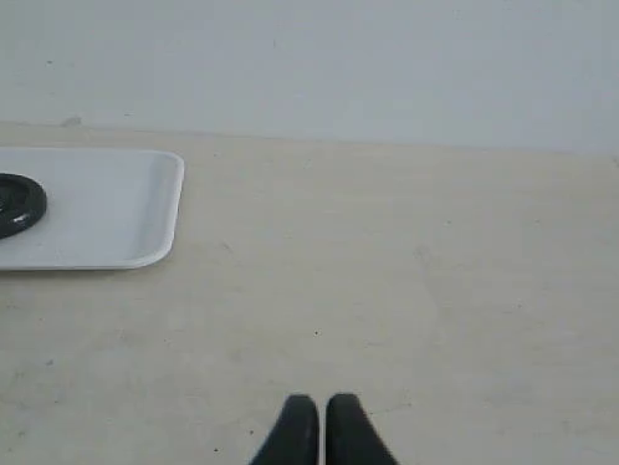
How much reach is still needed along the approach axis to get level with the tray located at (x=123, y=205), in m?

0.410 m

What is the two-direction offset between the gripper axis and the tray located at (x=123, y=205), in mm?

171 mm to the left and 57 mm down

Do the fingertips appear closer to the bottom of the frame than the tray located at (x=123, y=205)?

yes

